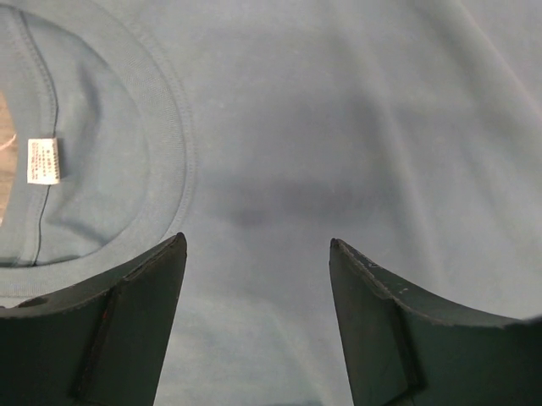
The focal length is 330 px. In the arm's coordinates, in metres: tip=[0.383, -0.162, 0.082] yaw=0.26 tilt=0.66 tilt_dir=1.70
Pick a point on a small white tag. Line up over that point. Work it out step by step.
Small white tag: at (44, 171)
Where the gripper would land: (251, 207)
Gap right in the image ≈ -0.127 m
Gap up in the image ≈ 0.024 m
Image right, in the arm's axes = (cos(yaw), sin(yaw)) = (cos(0.26), sin(0.26)) = (0.966, 0.257)
Image up, in the arm's axes = (-sin(yaw), cos(yaw)) = (-0.257, 0.966)
Move = gap right × image right + gap up × image up = -0.127 × (0.966, 0.257) + 0.024 × (-0.257, 0.966) = (-0.129, -0.009) m
Target = tip + move = (0.383, -0.162) + (-0.129, -0.009) = (0.254, -0.171) m
Length of the move = √((-0.129)² + (-0.009)²) = 0.129 m
Lined up to begin with (within 0.02 m)? 0.129 ≥ 0.02, so no
